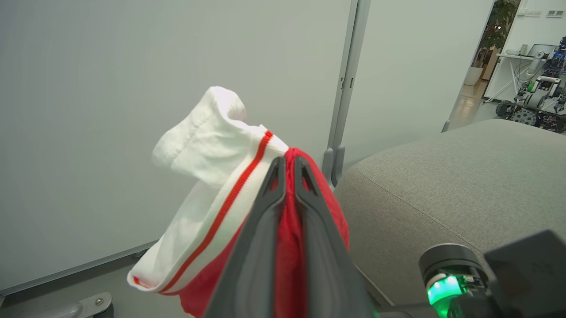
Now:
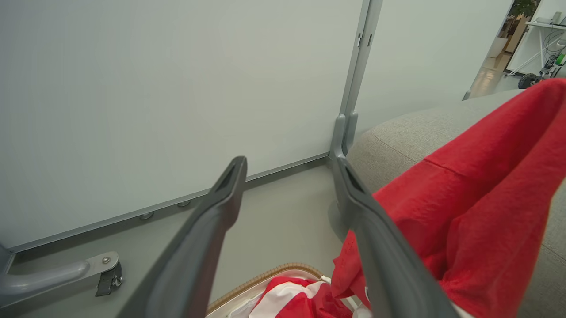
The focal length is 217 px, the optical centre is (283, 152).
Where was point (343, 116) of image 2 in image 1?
[331, 150]
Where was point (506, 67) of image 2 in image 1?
[484, 94]
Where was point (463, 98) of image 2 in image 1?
[443, 129]
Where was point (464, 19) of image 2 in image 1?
[435, 59]
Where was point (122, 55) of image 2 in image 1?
[125, 105]
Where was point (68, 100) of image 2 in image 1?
[71, 145]
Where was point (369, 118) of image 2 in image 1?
[356, 150]
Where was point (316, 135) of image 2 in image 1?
hidden
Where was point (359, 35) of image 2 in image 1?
[341, 79]
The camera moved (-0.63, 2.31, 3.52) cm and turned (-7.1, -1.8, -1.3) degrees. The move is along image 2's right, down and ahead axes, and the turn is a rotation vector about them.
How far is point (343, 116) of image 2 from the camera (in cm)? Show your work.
In image 1: (331, 150)
Lens distortion: small
Corrected for the turn = (331, 150) rotated by (7.1, 1.8, 1.3) degrees = (339, 124)
Disparity in y = 124 - 116 = 8 px, too small to triangulate
Depth ≈ 76.8 cm
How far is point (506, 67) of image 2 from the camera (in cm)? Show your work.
In image 1: (484, 94)
Lens distortion: too large to triangulate
Depth ≈ 302.5 cm
